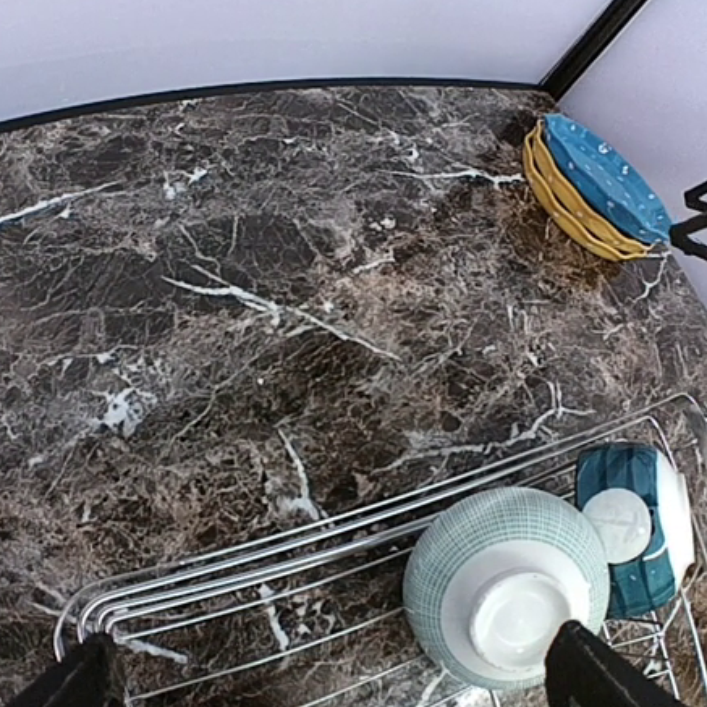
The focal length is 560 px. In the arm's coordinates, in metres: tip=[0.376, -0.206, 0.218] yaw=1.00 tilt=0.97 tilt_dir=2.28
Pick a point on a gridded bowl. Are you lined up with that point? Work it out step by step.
Gridded bowl: at (508, 565)
Going straight down, the gripper lands at: (185, 645)
Offset right in the picture: about 0.123 m
Offset up in the picture: about 0.034 m
Picture right, in the arm's axes = (cos(yaw), sin(yaw)) = (cos(1.00), sin(1.00)) = (0.540, 0.841)
Picture up, in the arm's axes = (-sin(yaw), cos(yaw)) = (-0.841, 0.540)
Move = offset right * picture right + offset up * picture up = 0.123 * (0.540, 0.841) + 0.034 * (-0.841, 0.540) = (0.038, 0.122) m
Goal = tip + move = (0.376, -0.206) + (0.038, 0.122) = (0.414, -0.084) m
Distance to move = sqrt(0.038^2 + 0.122^2) = 0.128 m
Lined up (within 0.02 m)? 0.128 >= 0.02, so no
